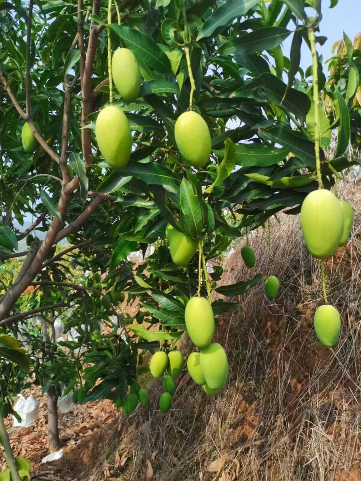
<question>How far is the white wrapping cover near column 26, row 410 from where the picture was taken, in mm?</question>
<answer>4240</answer>
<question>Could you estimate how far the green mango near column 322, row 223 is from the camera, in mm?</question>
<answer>957</answer>
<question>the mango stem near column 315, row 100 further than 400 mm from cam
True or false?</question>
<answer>True</answer>
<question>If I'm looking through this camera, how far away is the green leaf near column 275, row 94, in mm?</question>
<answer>1097</answer>
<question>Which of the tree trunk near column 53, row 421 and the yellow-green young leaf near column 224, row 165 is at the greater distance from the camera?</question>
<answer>tree trunk</answer>
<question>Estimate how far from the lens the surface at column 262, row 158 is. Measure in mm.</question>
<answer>1197</answer>
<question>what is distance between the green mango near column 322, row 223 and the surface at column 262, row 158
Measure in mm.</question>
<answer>279</answer>
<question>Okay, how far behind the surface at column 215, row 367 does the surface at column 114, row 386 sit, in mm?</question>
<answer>994</answer>
